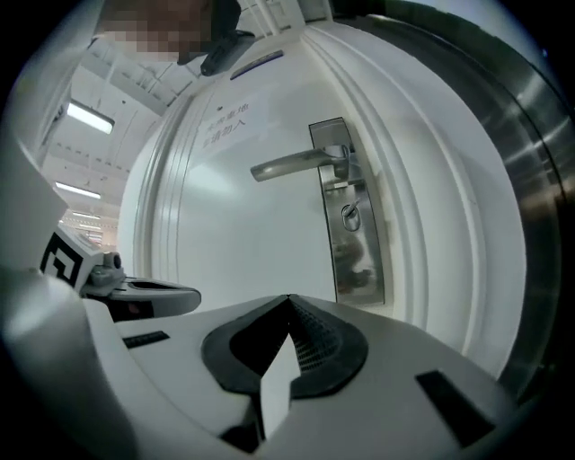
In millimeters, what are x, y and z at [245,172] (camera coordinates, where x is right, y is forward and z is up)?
(-93, 274, 123)

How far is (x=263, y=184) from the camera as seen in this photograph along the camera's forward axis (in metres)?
0.251

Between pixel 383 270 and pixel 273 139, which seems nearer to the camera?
pixel 383 270

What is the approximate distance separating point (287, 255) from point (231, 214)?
152mm

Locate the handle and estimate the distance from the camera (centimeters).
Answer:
[296,164], 16.0 centimeters

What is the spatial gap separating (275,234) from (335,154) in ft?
0.492

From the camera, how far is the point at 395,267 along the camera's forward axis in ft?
0.478

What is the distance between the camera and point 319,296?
18.7 centimetres

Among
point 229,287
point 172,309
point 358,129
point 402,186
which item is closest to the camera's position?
point 172,309

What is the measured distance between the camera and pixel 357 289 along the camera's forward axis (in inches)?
6.48

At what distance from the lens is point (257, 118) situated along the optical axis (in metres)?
0.293

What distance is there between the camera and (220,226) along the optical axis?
0.918 feet

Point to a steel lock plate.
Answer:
(352, 224)

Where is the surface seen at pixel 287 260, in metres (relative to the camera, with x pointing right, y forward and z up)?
(-0.003, 0.214, -0.050)

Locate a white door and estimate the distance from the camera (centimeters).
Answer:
(225, 234), 27.1 centimeters

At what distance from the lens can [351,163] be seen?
0.187m

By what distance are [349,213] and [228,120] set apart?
0.453 meters

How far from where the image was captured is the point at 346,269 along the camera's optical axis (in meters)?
0.174

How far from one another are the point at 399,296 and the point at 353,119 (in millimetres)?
296

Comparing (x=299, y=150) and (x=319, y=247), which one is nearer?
(x=319, y=247)
